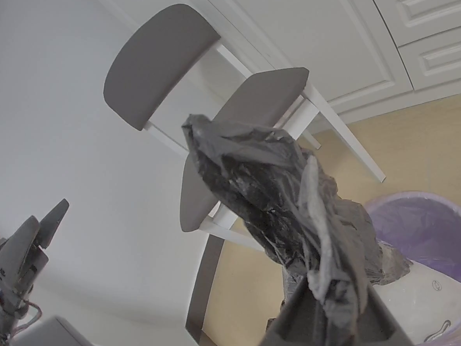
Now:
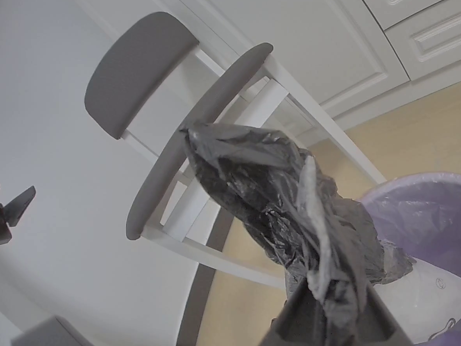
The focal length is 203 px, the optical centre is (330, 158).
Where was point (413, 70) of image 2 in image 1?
[417, 82]
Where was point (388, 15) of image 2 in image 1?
[403, 34]
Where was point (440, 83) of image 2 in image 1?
[439, 94]
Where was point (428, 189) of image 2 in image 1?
[420, 202]
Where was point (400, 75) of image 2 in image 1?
[405, 84]
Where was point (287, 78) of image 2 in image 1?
[319, 99]
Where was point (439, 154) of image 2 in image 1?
[430, 160]
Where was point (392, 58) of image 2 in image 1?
[400, 70]
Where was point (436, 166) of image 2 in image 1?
[426, 169]
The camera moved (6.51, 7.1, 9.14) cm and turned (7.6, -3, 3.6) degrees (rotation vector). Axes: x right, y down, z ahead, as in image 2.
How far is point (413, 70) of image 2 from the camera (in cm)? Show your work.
In image 1: (417, 82)
Lens distortion: too large to triangulate
Depth by eye ≈ 55.5 cm
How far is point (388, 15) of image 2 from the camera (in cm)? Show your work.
In image 1: (403, 34)
Lens distortion: too large to triangulate
Depth by eye ≈ 44.2 cm
